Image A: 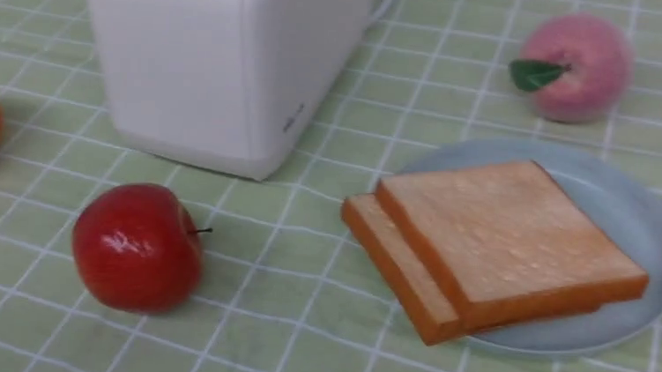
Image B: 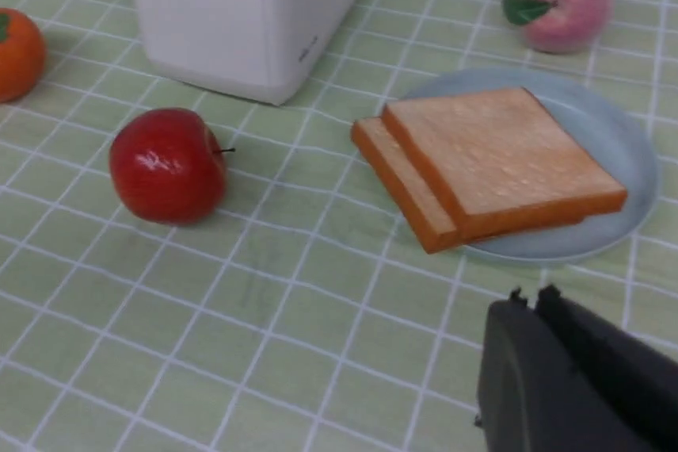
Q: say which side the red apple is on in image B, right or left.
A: Left.
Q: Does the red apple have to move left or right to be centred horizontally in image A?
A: Right.
